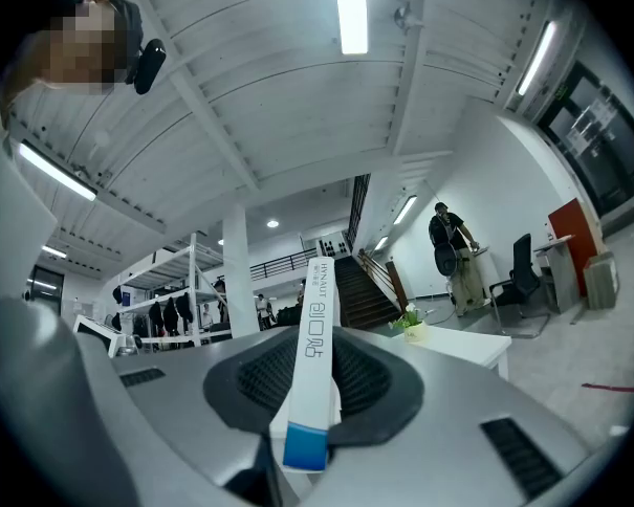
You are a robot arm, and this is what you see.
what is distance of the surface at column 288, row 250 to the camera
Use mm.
About 8022 mm.
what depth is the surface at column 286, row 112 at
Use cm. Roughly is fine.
Somewhere near 132 cm.
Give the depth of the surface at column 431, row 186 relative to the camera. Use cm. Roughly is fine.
Approximately 274 cm.
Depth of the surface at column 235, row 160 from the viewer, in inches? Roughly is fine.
Somewhere near 60 in.
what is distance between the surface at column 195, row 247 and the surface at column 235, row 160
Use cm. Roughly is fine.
That's roughly 105 cm.
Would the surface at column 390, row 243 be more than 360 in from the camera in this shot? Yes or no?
no
